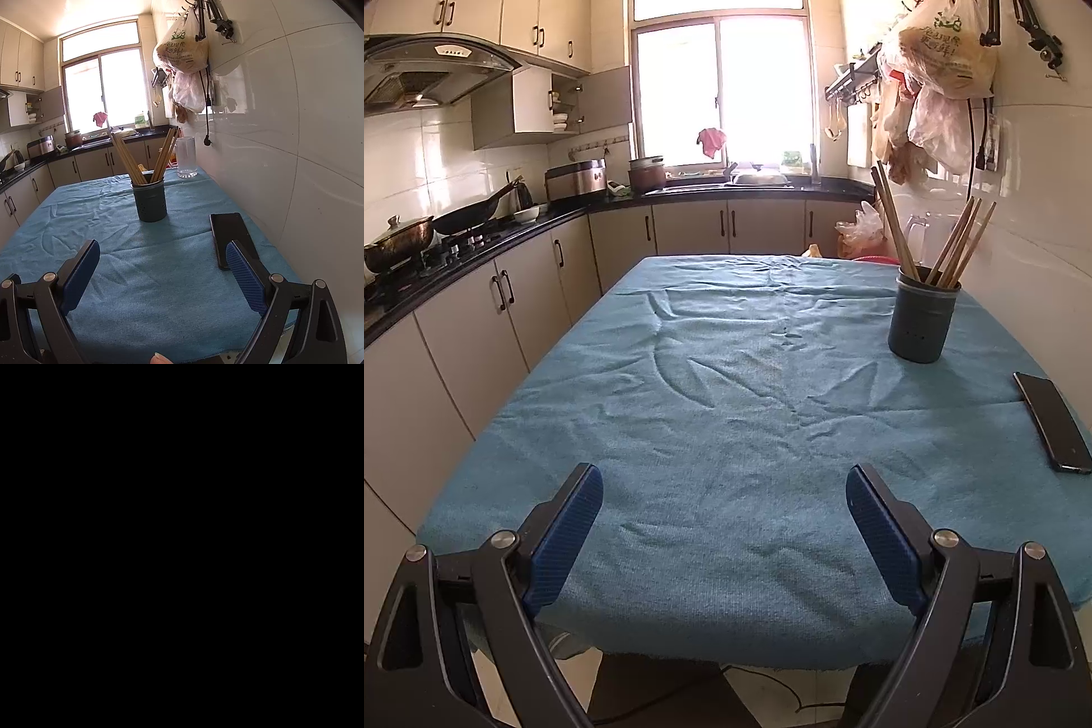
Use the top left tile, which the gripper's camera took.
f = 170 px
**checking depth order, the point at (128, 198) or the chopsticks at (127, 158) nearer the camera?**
chopsticks at (127, 158)

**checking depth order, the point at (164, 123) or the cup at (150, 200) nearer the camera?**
cup at (150, 200)

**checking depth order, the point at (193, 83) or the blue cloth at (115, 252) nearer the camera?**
blue cloth at (115, 252)

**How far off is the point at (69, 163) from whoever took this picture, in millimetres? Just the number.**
1482

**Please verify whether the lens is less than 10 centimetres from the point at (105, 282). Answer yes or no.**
no

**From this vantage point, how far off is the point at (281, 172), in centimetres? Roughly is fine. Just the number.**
41

